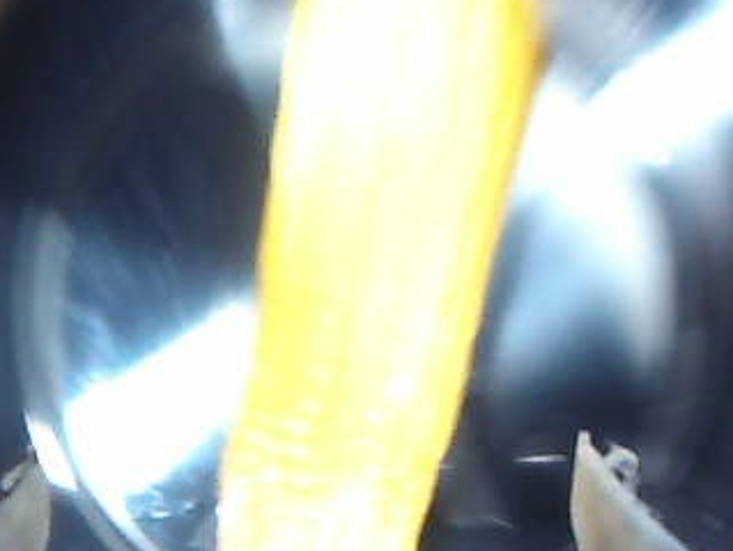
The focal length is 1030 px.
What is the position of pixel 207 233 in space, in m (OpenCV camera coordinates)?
(-0.035, -0.009, 0.229)

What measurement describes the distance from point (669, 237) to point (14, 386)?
0.148 metres

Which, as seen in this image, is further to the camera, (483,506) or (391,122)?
(483,506)

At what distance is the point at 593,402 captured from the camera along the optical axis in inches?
9.16

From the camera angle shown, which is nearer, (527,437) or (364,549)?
(364,549)

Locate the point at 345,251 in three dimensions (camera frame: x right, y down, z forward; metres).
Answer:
(-0.003, -0.004, 0.164)

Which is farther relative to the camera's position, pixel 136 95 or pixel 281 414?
pixel 136 95

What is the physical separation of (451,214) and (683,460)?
103mm

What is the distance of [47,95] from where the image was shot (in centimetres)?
21.3

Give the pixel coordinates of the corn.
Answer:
(382, 258)

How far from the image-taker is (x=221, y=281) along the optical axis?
0.753 feet

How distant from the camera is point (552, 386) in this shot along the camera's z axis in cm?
23.3

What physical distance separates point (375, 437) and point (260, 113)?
0.089 meters

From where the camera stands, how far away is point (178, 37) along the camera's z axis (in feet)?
0.710

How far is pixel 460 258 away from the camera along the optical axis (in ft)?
0.541

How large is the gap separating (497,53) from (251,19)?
7.5 cm

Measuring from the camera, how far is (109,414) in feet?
0.763

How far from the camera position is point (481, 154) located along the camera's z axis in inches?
6.33
